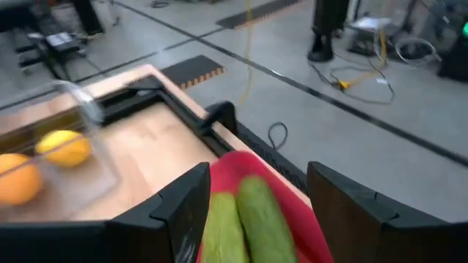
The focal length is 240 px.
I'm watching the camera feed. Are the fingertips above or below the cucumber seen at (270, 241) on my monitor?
above
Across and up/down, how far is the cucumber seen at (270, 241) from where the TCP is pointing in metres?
0.019 right, 0.103 down
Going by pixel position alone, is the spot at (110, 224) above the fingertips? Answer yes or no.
no
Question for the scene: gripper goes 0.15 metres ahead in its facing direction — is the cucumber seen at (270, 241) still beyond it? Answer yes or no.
no
